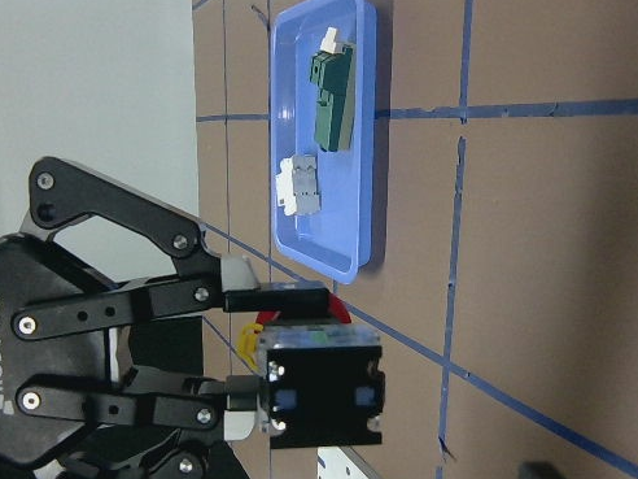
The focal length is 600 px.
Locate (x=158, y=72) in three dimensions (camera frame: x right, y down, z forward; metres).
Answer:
(-0.497, -0.519, 1.869)

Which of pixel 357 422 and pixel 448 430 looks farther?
pixel 448 430

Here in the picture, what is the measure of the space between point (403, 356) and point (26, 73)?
155.5 centimetres

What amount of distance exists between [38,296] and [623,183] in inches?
14.42

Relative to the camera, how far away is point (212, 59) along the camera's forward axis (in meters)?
1.229

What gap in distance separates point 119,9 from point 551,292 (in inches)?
66.81

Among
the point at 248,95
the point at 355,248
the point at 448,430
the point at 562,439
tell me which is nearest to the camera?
the point at 562,439

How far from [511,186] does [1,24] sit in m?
1.689

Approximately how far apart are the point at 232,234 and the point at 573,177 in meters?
0.827

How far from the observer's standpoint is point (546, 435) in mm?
483

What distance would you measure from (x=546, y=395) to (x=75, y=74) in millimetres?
1700

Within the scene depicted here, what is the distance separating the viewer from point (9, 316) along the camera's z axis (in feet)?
0.643

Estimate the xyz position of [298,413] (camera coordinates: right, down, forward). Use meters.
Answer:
(-0.006, 0.050, 0.171)

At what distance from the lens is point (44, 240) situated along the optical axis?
0.665 feet

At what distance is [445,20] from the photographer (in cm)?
56.1

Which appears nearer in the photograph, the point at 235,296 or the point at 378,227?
the point at 235,296

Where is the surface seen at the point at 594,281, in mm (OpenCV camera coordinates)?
(193, 29, 434)

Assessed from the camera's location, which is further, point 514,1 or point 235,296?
point 514,1

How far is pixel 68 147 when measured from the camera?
1.816 m

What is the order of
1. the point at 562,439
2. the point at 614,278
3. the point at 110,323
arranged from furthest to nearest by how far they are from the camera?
the point at 562,439 > the point at 614,278 > the point at 110,323

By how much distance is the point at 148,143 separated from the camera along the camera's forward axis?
1898 millimetres

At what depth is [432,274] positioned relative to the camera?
0.604 metres

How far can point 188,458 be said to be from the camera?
20.9cm
